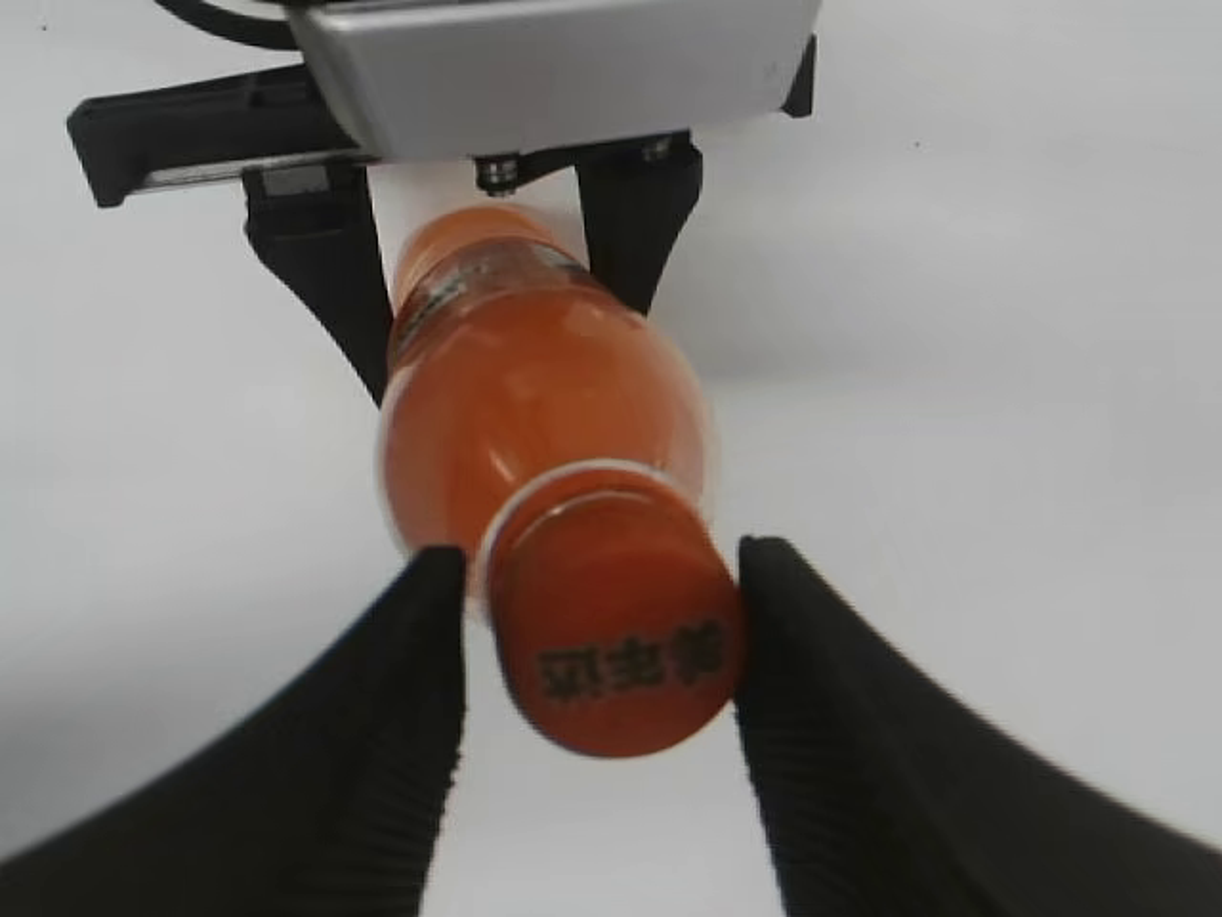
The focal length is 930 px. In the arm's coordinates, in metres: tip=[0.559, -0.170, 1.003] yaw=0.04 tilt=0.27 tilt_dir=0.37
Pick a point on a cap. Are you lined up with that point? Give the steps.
Cap: at (613, 621)
Spot straight below the gripper: (606, 620)
Error right in the image ≈ -0.006 m
Error up in the image ≈ 0.012 m
Image right, in the arm's axes = (cos(yaw), sin(yaw)) = (cos(0.04), sin(0.04)) = (0.999, 0.040)
Image up, in the arm's axes = (-sin(yaw), cos(yaw)) = (-0.040, 0.999)
Move = error right × image right + error up × image up = -0.006 × (0.999, 0.040) + 0.012 × (-0.040, 0.999) = (-0.006, 0.012) m
New position = tip + move = (0.559, -0.170) + (-0.006, 0.012) = (0.553, -0.158) m
Length of the move = √((-0.006)² + 0.012²) = 0.013 m
Lined up (within 0.02 m)? 0.013 < 0.02, so yes
